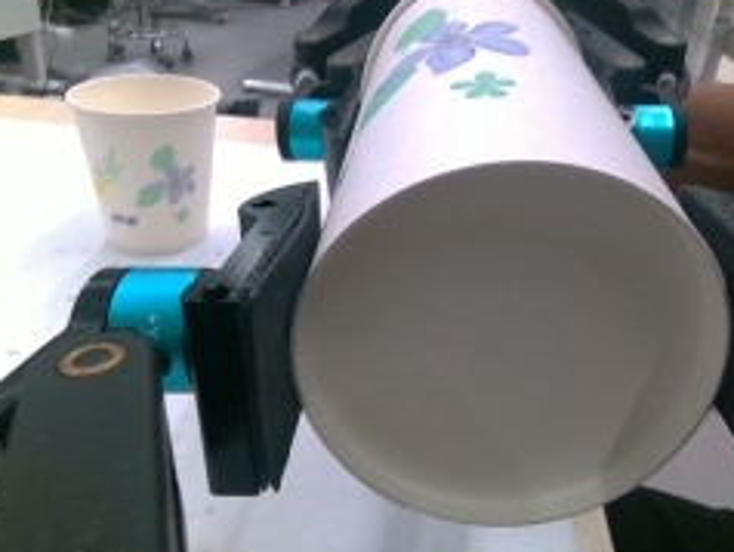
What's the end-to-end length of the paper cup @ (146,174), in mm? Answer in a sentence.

The longest side of the paper cup @ (146,174) is approximately 97 millimetres.

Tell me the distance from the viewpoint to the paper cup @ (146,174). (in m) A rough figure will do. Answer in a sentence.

In this image, the depth of the paper cup @ (146,174) is roughly 0.33 metres.

